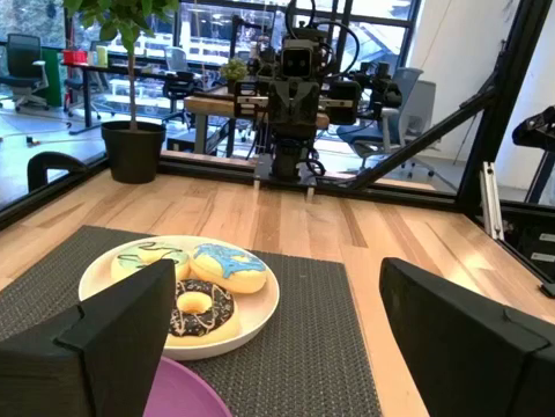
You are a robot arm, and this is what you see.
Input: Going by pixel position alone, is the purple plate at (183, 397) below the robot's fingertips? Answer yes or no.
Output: Yes
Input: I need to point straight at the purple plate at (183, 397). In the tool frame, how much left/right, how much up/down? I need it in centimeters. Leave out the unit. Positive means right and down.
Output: [-5.4, 15.0]
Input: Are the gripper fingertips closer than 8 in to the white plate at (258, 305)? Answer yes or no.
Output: No
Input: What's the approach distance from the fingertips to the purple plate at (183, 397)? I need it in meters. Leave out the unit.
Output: 0.099
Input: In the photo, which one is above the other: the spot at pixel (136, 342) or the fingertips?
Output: The fingertips
